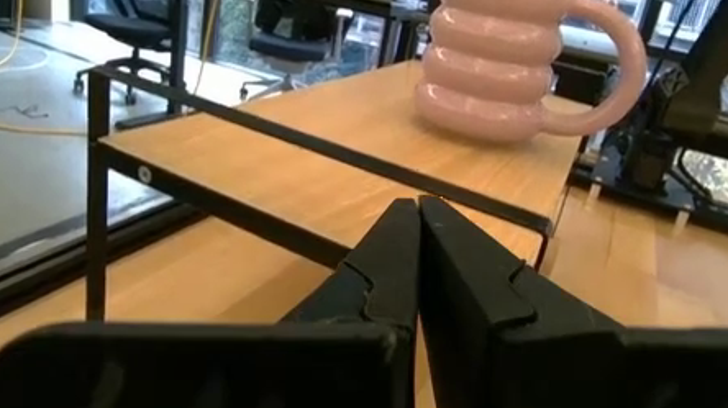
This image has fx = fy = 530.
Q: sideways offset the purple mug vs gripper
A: Right by 0.072 m.
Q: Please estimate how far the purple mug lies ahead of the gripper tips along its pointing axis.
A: 0.207 m.
